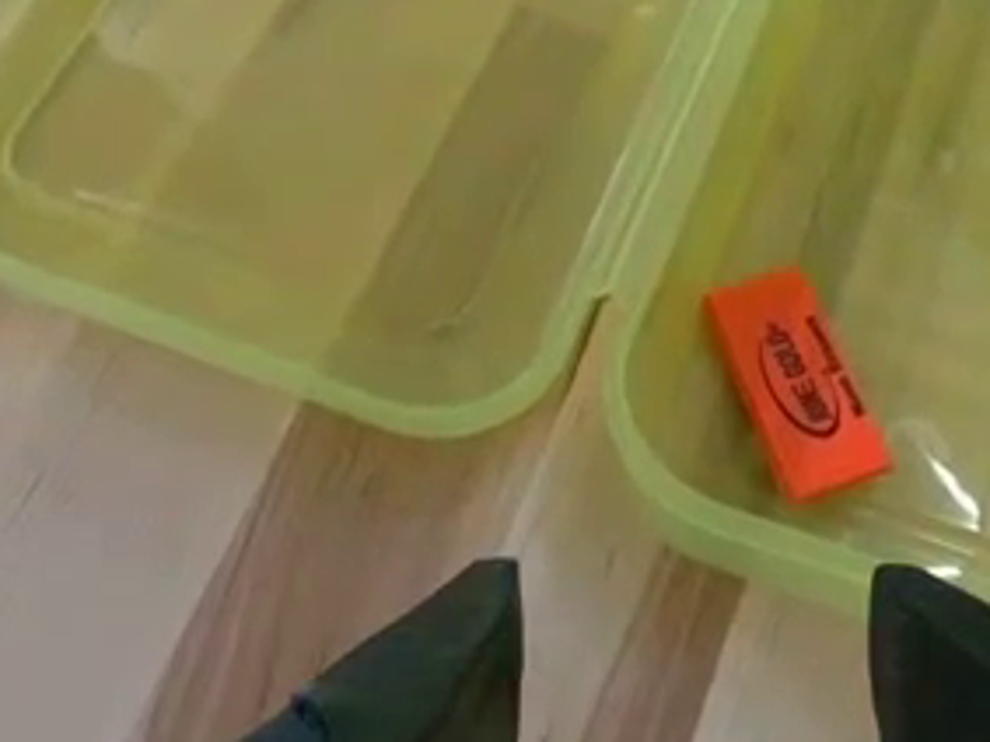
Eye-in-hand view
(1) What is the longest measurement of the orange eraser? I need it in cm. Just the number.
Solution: 4.4
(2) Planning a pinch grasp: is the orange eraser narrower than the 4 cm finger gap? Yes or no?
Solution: Yes
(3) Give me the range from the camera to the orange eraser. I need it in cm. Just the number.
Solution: 21.3
